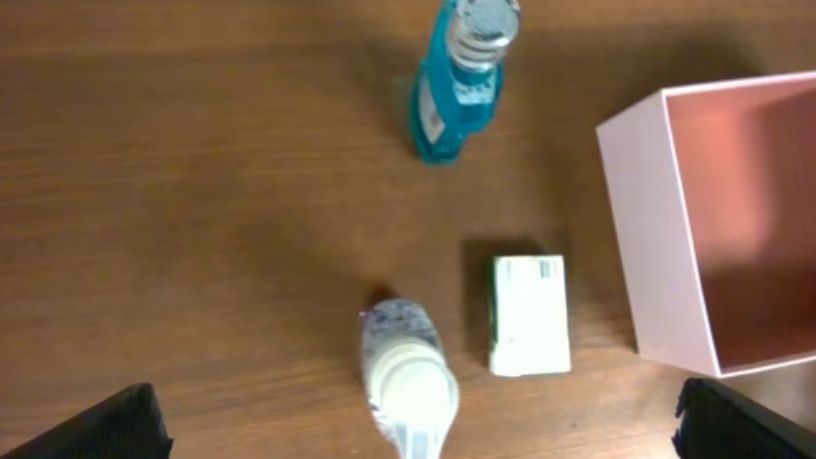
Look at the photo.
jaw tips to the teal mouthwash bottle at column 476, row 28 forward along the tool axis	195 millimetres
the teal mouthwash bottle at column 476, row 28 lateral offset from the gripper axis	right: 23 millimetres
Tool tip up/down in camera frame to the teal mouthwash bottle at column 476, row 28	up
